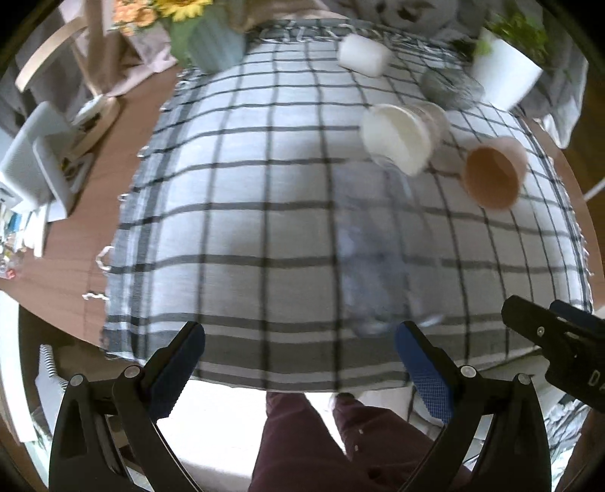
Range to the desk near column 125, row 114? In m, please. 0.310 m
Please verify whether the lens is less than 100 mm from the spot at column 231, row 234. no
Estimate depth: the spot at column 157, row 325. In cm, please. 17.9 cm
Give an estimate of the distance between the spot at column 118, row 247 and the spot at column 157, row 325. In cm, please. 11.1 cm
